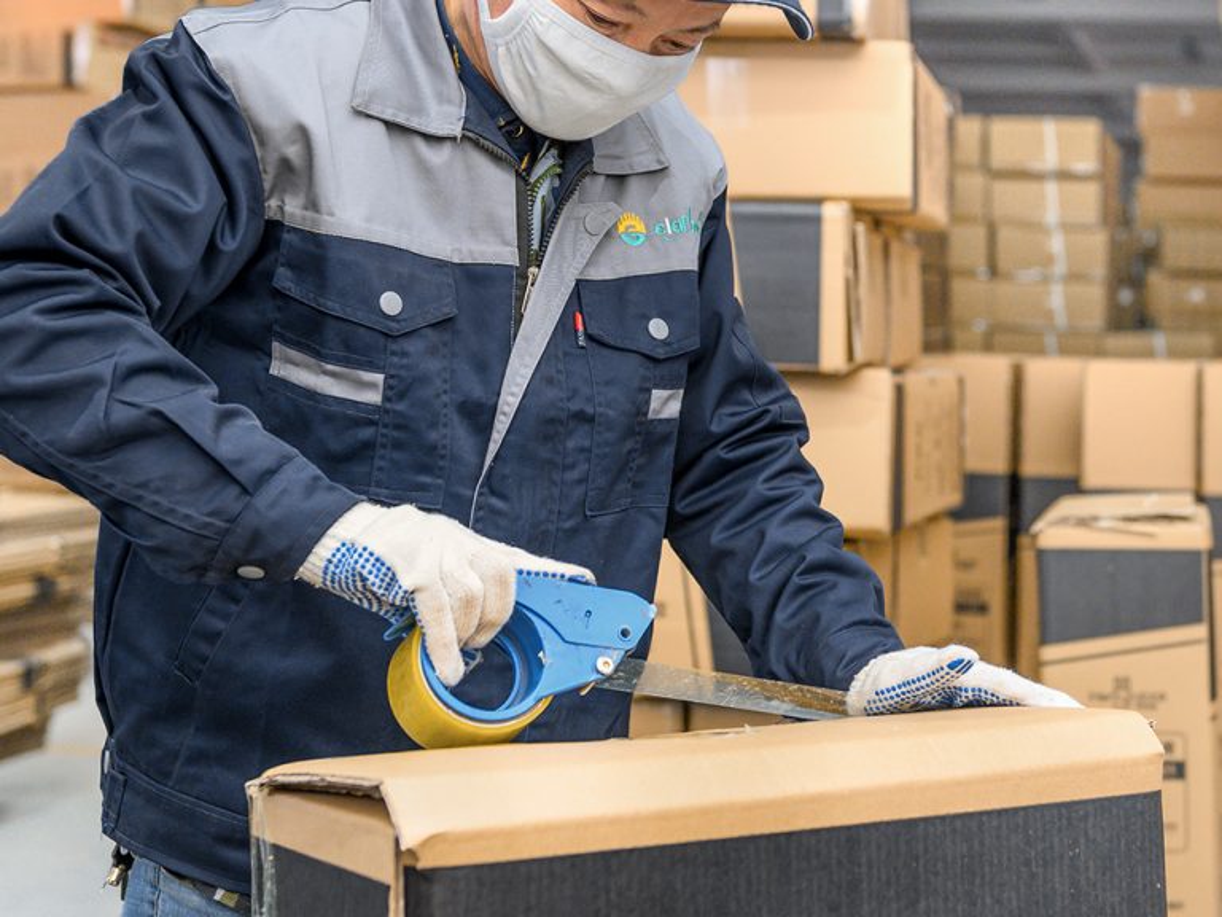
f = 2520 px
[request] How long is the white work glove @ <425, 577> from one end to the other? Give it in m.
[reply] 0.22 m end to end.
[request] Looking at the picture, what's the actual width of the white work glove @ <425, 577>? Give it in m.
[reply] Approximately 0.13 m.
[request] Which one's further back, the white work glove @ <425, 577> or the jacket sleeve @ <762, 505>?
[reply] That's the jacket sleeve.
